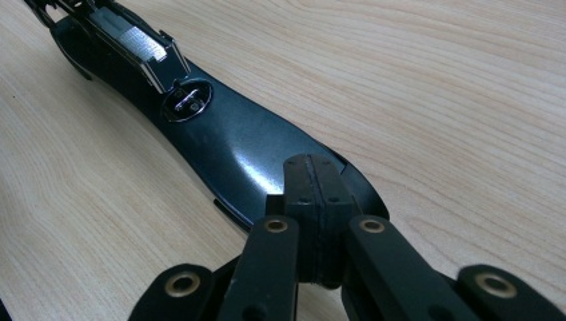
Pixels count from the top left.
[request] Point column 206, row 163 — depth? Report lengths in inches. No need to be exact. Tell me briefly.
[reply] That's 5 in.
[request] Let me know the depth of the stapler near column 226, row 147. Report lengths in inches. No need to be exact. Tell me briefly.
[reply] That's 5 in.
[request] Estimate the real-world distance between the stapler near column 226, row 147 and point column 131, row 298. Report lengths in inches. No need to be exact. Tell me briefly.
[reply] The distance is about 3 in.
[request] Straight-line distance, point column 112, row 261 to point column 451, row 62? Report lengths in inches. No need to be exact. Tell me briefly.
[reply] ~8 in
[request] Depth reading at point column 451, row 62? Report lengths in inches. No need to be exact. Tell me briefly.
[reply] 6 in.
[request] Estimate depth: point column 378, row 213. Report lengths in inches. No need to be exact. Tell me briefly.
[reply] It's about 4 in away.
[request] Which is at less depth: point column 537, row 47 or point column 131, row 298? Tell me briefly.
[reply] Going with point column 131, row 298.
